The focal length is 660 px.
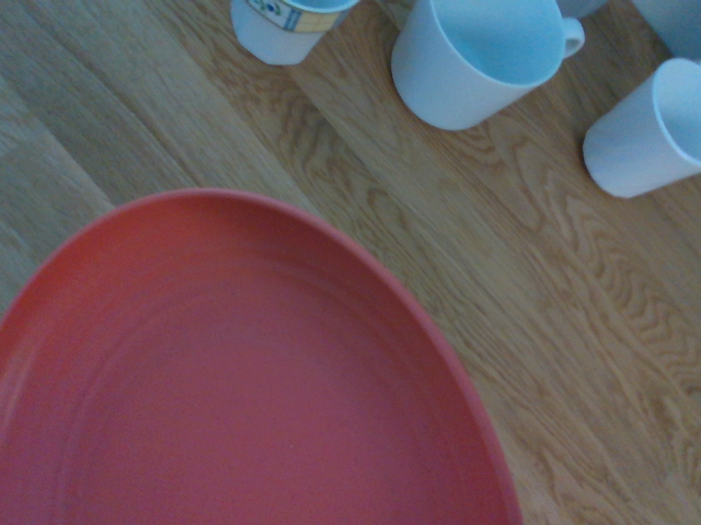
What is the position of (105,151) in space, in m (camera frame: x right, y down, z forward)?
(-0.146, -0.063, 0.398)

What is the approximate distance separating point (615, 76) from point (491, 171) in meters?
0.175

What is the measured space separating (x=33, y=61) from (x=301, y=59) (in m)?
0.167

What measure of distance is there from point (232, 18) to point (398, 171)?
0.502 feet

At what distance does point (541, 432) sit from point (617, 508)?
0.078m

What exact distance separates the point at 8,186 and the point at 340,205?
0.652 feet

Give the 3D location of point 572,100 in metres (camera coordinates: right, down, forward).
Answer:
(0.185, -0.132, 0.562)

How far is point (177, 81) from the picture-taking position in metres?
0.427

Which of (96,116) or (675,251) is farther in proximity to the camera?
(675,251)

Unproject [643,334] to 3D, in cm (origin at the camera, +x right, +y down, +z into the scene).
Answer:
(22.9, 6.1, 52.8)

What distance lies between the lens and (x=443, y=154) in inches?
19.54

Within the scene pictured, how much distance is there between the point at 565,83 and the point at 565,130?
0.044 m

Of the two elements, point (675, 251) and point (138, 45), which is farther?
point (675, 251)

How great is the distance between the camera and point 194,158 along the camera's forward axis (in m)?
0.418

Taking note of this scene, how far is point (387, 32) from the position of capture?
504mm

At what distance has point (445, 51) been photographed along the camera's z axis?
42.3 centimetres

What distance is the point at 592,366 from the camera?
0.499 metres

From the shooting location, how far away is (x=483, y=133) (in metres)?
0.516

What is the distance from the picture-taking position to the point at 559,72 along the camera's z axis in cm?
56.4

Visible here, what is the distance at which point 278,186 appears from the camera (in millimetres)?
436

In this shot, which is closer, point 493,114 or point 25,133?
point 25,133
